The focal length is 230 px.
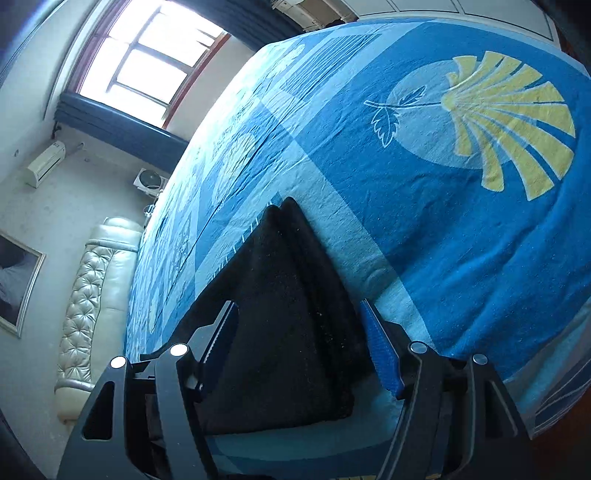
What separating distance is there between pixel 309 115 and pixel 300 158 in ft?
0.21

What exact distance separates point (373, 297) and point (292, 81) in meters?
0.35

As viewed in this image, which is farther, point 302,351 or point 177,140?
point 177,140

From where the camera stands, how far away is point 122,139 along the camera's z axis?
82.89 inches

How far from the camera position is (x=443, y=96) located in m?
0.10

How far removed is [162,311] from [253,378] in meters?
0.40

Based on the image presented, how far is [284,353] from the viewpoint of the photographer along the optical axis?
0.13 meters

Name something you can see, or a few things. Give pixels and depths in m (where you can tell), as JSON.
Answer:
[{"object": "pants", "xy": [288, 314], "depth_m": 0.138}, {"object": "window", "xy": [148, 67]}, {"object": "padded headboard", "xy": [96, 295]}, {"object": "bedspread", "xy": [443, 240], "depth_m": 0.088}]

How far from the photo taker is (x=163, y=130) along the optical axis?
92.17 inches

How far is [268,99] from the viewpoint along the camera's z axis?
1.114ft

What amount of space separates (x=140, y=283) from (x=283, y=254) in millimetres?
1230

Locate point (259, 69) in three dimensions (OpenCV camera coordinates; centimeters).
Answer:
(-12.6, -56.9, 55.3)

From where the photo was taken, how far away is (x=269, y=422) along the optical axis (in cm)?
11.6

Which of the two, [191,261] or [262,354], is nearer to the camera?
[262,354]

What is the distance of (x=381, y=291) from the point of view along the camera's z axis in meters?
0.10

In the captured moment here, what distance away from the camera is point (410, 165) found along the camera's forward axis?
110 mm

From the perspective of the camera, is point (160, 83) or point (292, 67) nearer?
point (292, 67)

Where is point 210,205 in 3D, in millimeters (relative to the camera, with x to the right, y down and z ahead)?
(-147, -69, 351)
